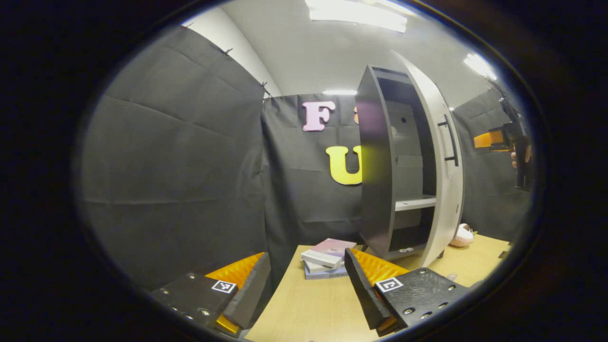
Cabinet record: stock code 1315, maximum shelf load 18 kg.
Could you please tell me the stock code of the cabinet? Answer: The cabinet's stock code is 1315.
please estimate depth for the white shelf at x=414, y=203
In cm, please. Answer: ~45.2 centimetres
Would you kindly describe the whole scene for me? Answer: A fisheye view shows a light wood-coloured tabletop with a small stack of flat items and a tall, dark cabinet with its pale door open. Black fabric hangs around the area, with colourful letters on it and bright lights on the ceiling above. Two gripper jaws with orange inner parts reach in from the bottom of the view.
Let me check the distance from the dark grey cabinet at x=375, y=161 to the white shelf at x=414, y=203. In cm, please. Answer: ~25.6 centimetres
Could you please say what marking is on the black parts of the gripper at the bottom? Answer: Black-and-white square markers
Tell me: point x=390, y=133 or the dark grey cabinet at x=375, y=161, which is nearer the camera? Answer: point x=390, y=133
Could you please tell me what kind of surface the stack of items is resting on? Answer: A light wood-coloured tabletop
